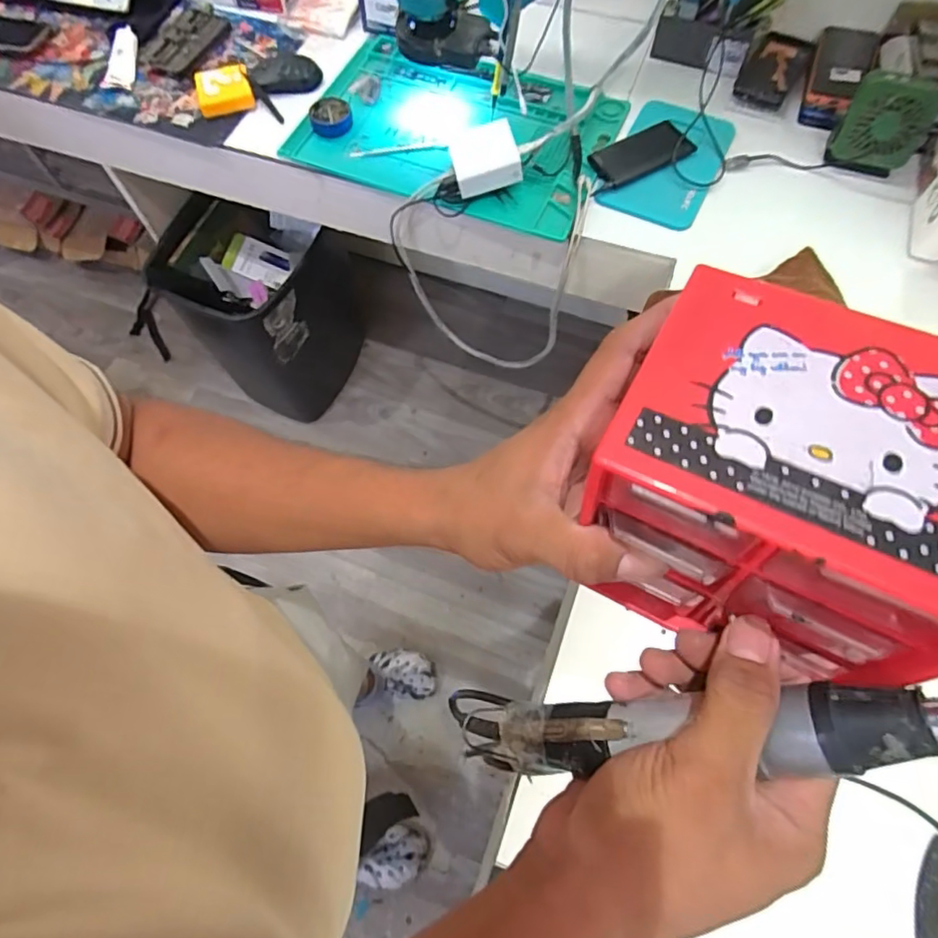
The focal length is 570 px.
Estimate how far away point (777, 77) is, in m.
0.866
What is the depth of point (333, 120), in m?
0.835
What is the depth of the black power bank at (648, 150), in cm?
82.2
